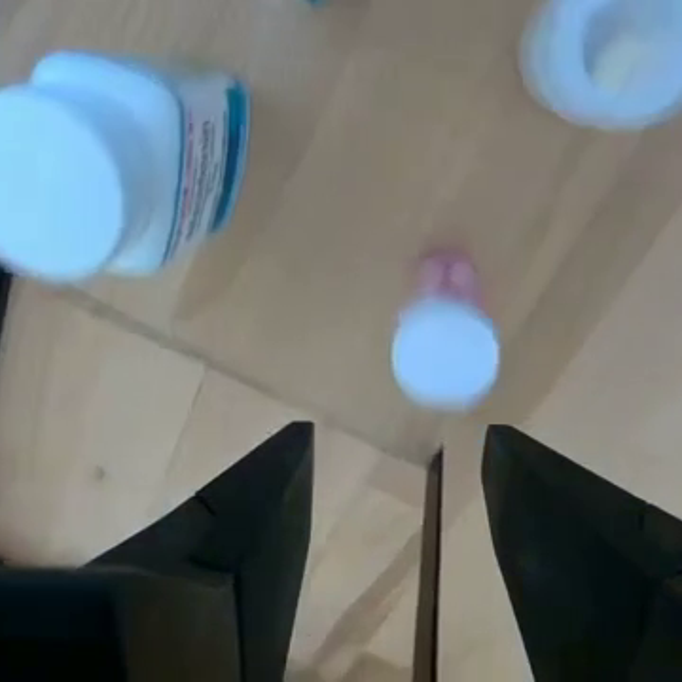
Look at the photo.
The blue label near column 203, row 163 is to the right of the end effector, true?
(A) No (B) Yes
(A)
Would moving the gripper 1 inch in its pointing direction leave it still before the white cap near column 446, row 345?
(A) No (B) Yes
(B)
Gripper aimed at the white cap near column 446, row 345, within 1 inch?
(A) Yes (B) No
(A)
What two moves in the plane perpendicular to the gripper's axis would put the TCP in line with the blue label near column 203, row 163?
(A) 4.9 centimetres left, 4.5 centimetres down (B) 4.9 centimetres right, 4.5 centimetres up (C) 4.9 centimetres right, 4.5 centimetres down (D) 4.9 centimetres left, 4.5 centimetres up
(D)
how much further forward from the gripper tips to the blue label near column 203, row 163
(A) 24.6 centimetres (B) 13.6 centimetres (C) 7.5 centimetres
(C)
